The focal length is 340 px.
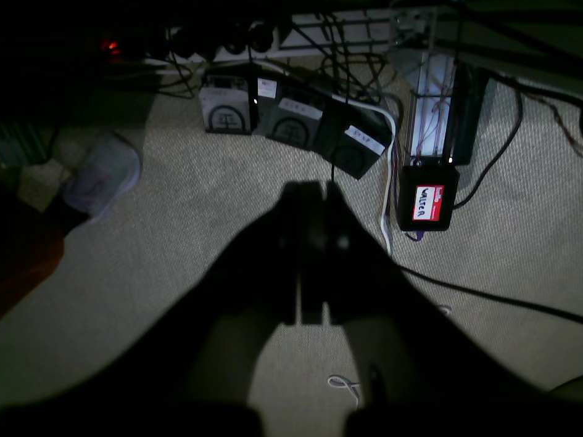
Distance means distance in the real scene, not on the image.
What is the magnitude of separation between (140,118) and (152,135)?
3.8 centimetres

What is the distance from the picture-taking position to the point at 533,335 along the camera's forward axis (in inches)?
33.89

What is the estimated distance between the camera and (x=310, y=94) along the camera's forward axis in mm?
566

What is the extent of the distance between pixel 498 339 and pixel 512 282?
202 mm

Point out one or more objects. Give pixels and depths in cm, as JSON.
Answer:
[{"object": "labelled black box", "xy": [429, 200], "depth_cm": 60.7}]

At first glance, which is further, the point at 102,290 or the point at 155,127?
the point at 102,290

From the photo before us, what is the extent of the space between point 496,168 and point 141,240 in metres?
0.816

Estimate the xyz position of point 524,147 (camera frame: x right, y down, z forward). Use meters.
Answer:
(0.459, -0.141, 0.637)

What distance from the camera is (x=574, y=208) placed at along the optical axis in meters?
0.680

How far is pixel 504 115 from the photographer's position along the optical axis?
612 mm

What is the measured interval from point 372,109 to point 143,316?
0.824 m

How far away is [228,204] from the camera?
29.99 inches

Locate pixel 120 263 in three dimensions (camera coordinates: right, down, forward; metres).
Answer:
(-0.436, 0.115, 0.876)

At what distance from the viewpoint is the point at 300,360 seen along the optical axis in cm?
95.0

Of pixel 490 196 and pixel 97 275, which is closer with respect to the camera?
pixel 490 196

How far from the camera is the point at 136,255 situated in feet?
2.818

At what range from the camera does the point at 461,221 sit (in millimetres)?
735

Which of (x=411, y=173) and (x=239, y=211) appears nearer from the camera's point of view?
(x=411, y=173)
